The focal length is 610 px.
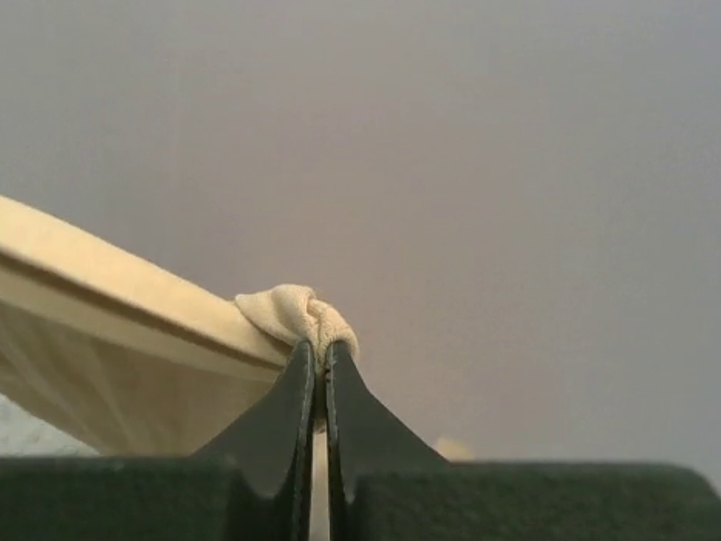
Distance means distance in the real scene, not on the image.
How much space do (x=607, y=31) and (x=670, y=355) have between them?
0.294 metres

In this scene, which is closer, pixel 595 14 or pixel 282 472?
pixel 282 472

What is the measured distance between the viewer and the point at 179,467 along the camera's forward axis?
3.3cm

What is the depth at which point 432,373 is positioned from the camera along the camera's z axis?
677mm

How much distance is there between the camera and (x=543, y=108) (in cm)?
54.9

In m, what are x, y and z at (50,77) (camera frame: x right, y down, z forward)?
(-0.393, -0.244, 0.744)

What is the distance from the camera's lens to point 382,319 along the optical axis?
680 mm

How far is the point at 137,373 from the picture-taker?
179 mm

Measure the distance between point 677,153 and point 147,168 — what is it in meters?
0.575

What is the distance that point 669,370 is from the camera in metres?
0.577

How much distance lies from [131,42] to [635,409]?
0.672 metres

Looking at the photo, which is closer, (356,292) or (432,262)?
(432,262)

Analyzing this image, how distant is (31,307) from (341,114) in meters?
0.490

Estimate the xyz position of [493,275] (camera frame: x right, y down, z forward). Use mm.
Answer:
(133, 5, 615)

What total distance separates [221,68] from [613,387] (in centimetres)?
52.6

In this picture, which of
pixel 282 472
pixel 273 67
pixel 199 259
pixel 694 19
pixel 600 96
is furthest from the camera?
pixel 199 259

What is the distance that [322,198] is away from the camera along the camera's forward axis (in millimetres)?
662

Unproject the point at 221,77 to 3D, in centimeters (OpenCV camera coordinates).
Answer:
(-15.4, -21.3, 66.2)

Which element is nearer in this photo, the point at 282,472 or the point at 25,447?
the point at 282,472

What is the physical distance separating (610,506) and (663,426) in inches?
25.28

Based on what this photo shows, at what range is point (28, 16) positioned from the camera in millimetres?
723

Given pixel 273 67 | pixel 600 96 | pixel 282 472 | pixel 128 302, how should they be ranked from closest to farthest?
pixel 282 472
pixel 128 302
pixel 600 96
pixel 273 67

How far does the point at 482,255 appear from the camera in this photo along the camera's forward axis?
0.613 meters
